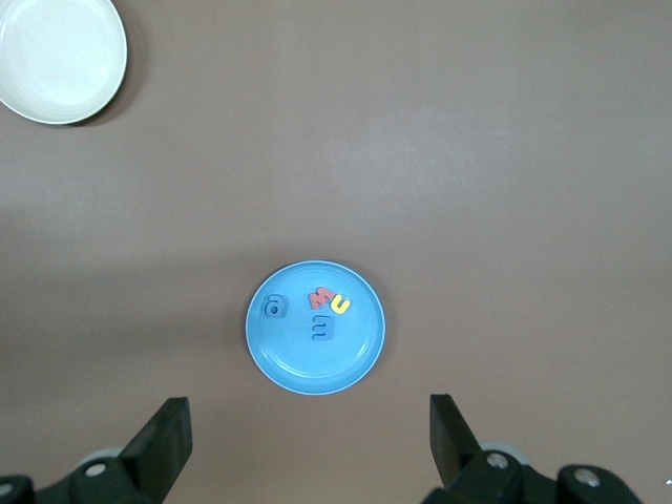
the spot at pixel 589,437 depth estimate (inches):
24.7
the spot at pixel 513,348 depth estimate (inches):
23.9
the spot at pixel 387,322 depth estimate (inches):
23.6
